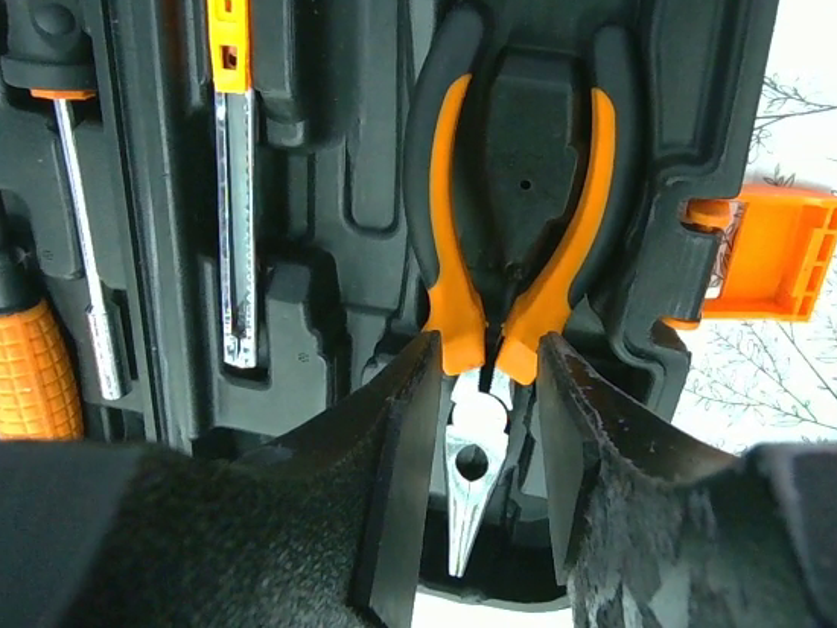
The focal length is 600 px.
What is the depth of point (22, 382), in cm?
19.8
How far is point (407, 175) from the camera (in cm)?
15.1
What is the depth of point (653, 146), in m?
0.142
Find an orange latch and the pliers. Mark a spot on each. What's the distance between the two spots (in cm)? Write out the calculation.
Orange latch: pixel (787, 228), depth ≈ 16.2 cm
Pliers: pixel (477, 431), depth ≈ 16.7 cm
Offset across the image ≈ 10.2 cm
Depth offset = 16.7 − 16.2 = 0.5 cm
Distance = √(offset across the image² + depth offset²) = √(10.2² + 0.5²) = 10.2 cm
